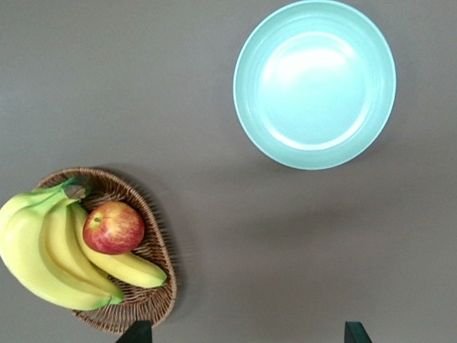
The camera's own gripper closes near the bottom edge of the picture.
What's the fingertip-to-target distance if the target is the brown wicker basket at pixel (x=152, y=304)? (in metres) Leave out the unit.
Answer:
0.422
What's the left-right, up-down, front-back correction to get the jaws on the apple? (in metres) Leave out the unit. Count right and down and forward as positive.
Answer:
[-0.197, -0.004, 0.264]
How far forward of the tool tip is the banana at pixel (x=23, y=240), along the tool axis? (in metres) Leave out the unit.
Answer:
0.235
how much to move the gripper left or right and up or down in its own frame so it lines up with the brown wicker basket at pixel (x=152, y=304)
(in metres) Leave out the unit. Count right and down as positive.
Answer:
[-0.183, 0.133]
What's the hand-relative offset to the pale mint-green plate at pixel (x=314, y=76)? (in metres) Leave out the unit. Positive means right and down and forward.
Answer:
[0.067, -0.203, 0.266]
